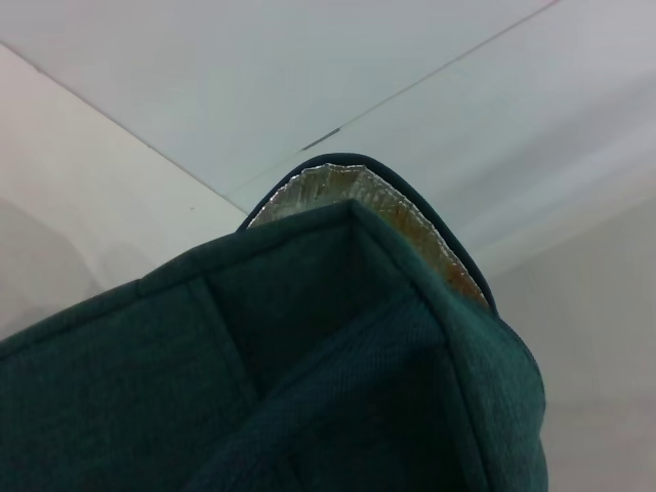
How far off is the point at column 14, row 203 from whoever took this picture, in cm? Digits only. 32.7
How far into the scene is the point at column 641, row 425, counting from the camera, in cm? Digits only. 152.6
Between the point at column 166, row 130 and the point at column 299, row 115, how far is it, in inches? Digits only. 5.0
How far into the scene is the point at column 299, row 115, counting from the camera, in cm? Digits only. 58.3
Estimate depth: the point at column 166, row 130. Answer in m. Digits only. 0.524
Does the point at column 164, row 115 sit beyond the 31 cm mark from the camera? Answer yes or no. Yes.
